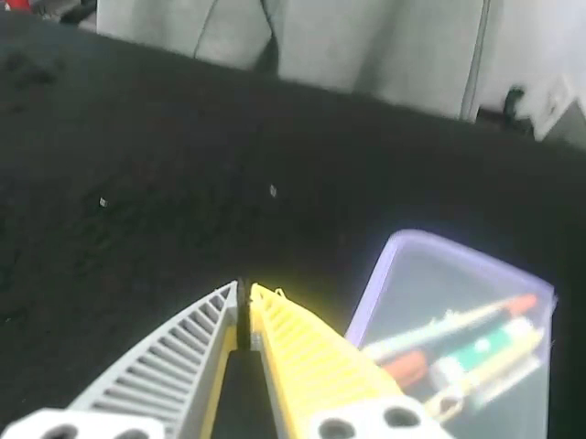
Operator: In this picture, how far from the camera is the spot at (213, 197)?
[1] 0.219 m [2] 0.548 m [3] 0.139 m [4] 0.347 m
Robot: [4] 0.347 m
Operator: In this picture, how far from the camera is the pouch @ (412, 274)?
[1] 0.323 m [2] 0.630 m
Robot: [1] 0.323 m
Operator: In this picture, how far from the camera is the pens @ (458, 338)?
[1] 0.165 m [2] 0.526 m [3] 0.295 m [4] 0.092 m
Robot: [3] 0.295 m
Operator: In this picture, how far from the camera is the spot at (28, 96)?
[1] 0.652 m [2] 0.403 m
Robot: [2] 0.403 m
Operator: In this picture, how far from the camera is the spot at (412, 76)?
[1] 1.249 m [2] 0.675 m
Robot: [2] 0.675 m
